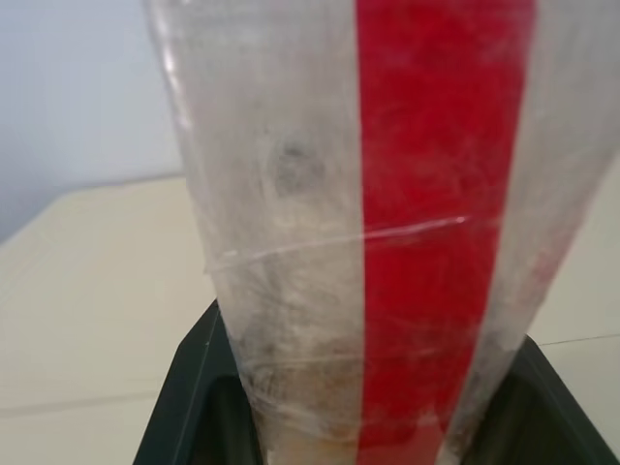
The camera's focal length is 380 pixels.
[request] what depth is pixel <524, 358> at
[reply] 6.6 cm
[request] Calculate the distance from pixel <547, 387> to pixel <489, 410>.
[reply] 1.0 cm
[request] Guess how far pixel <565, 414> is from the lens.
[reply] 6.0 cm
